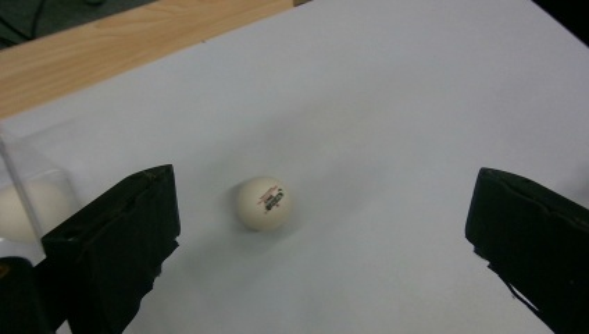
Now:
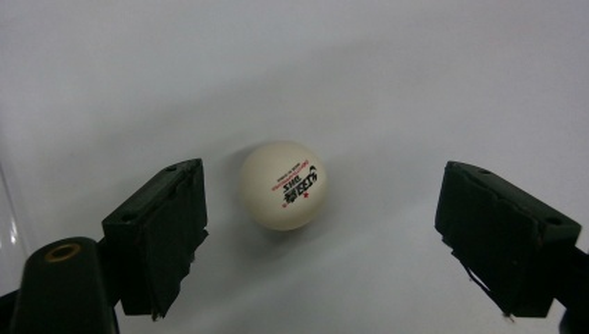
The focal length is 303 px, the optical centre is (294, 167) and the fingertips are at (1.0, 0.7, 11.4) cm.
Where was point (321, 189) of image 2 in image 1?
[286, 202]
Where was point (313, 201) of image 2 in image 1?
[282, 209]
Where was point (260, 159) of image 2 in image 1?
[248, 188]
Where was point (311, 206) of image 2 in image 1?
[282, 212]
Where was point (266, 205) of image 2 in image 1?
[253, 214]
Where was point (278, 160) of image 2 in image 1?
[259, 187]
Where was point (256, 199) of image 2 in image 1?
[247, 211]
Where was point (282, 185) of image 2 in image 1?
[263, 201]
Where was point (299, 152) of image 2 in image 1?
[272, 181]
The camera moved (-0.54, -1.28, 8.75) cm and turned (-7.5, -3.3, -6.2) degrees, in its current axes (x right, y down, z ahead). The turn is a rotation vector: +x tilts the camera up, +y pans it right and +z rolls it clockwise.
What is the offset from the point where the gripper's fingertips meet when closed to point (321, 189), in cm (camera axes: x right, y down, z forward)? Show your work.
In image 1: (286, 202)
Lens distortion: small
With the camera's turn undone = (286, 202) rotated by (7.5, 3.3, 6.2) degrees = (302, 162)
Shift in y = 162 - 189 = -27 px
Pixels from centre = 162 - 167 = -5 px
Depth = (focal length × move down - pixels from centre × move ahead) / shift = (303 × (-1.28) - (-5) × 8.75) / (-27) = (-387.84 - (-43.75)) / (-27) = -344.09 / (-27) = 12.7 cm
Right of the camera = (x - centre x) × depth / focal length = (321 - 294) × 12.7 / 303 = 1.1 cm
Down from the camera = (y - centre y) × depth / focal length = (189 - 167) × 12.7 / 303 = 0.9 cm
Offset = (right, down, depth) - fingertips = (1.1, 0.9, 12.7) - (1.0, 0.7, 11.4) = (0.1, 0.2, 1.3) cm
Between the fingers? maybe
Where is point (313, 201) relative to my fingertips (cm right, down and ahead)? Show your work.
In image 1: (282, 209)
Lens distortion: small
With the camera's turn undone = (282, 209) rotated by (7.5, 3.3, 6.2) degrees = (297, 169)
Shift in y = 169 - 201 = -32 px
Pixels from centre = 169 - 167 = 2 px
Depth = (focal length × move down - pixels from centre × move ahead) / shift = (303 × (-1.28) - 2 × 8.75) / (-32) = (-387.84 - 17.5) / (-32) = -405.34 / (-32) = 12.7 cm
Right of the camera = (x - centre x) × depth / focal length = (313 - 294) × 12.7 / 303 = 0.8 cm
Down from the camera = (y - centre y) × depth / focal length = (201 - 167) × 12.7 / 303 = 1.4 cm
Offset = (right, down, depth) - fingertips = (0.8, 1.4, 12.7) - (1.0, 0.7, 11.4) = (-0.2, 0.7, 1.3) cm
Between the fingers? maybe
